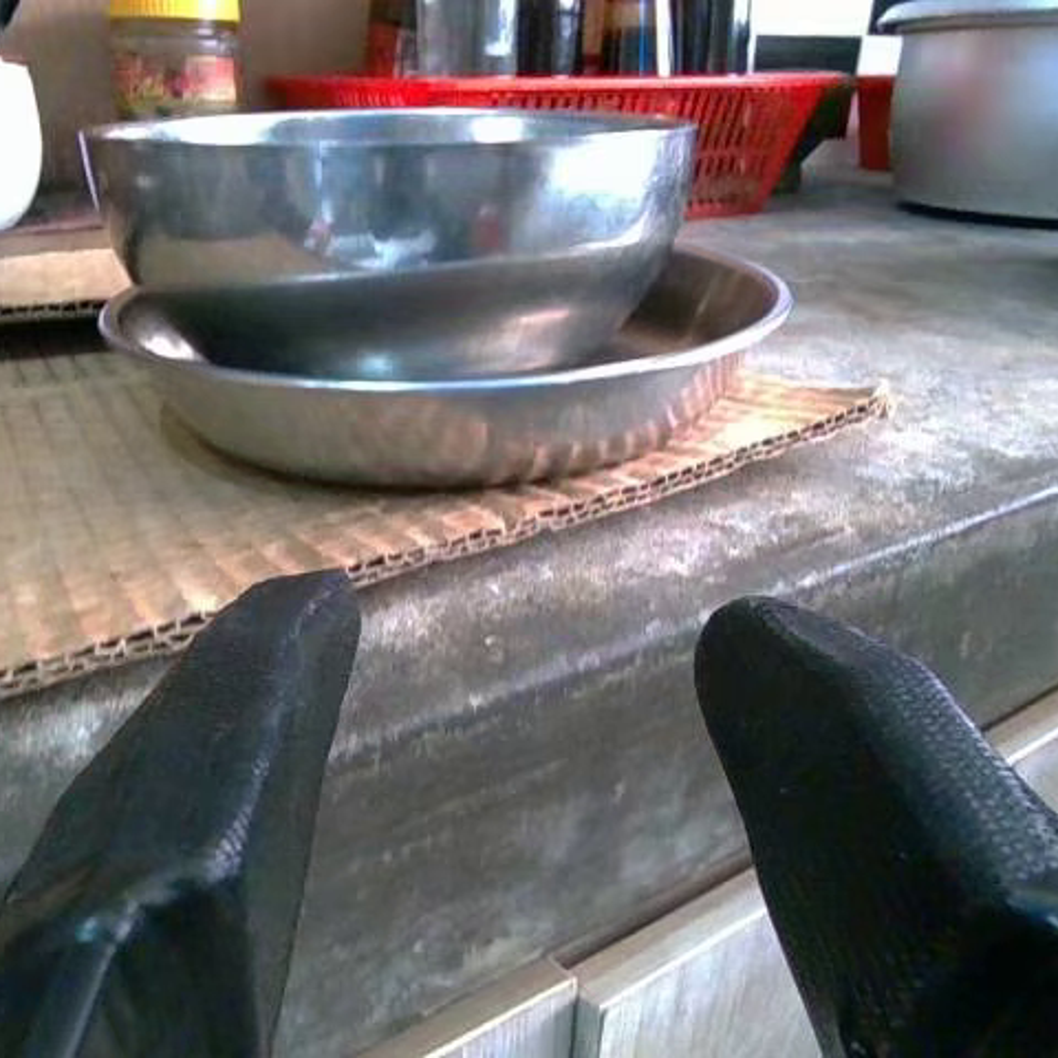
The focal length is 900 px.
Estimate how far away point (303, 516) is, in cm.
17.7
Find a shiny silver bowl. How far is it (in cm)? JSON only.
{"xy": [402, 243], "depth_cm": 17.2}
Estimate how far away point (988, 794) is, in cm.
6.2
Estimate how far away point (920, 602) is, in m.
0.197
